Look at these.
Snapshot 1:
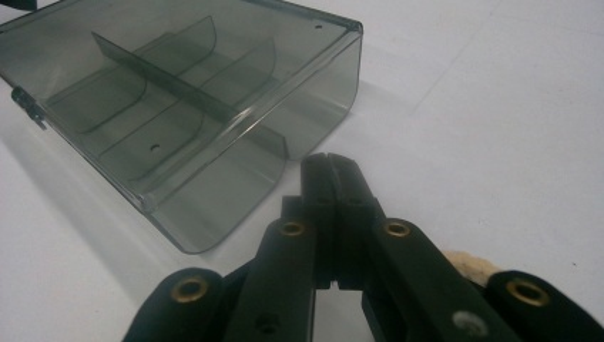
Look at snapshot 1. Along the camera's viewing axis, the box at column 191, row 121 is 18 centimetres out.
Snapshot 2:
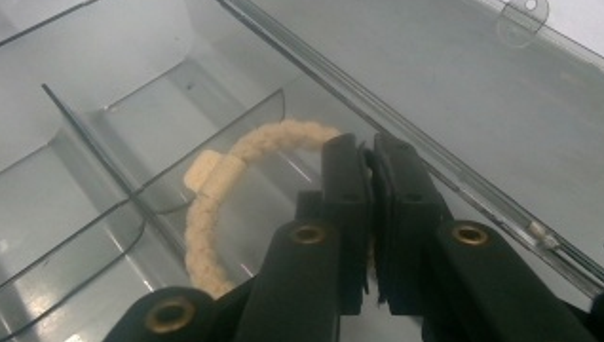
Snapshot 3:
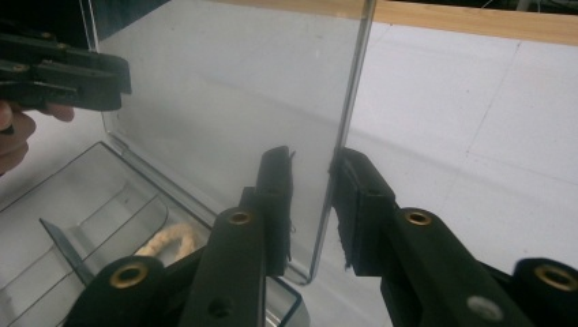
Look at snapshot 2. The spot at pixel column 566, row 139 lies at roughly 16 centimetres from the camera.
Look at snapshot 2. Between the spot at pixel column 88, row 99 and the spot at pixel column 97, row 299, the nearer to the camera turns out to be the spot at pixel column 97, row 299.
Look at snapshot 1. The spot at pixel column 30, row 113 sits 13 centimetres from the camera.
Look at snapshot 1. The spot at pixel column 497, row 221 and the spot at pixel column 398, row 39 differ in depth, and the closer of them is the spot at pixel column 497, row 221.
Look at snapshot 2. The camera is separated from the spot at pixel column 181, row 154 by 16 centimetres.
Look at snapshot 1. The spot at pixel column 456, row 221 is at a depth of 13 centimetres.
